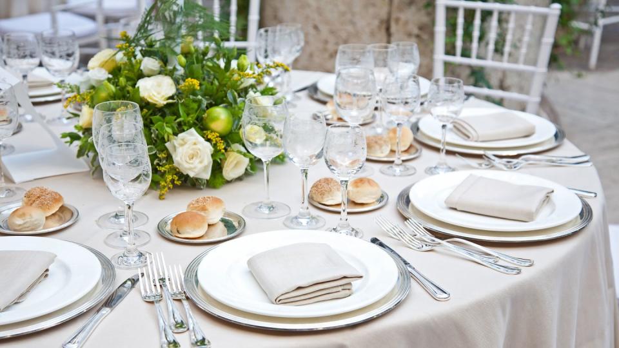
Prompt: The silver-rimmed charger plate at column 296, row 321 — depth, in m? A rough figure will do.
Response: 1.36 m

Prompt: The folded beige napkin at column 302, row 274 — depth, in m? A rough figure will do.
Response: 1.41 m

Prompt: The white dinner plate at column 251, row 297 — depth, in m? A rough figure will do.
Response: 1.41 m

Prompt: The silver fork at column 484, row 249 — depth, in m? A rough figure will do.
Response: 1.56 m

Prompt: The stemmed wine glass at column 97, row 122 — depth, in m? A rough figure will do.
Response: 1.63 m

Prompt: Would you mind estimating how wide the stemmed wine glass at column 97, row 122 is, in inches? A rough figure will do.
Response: 3 in

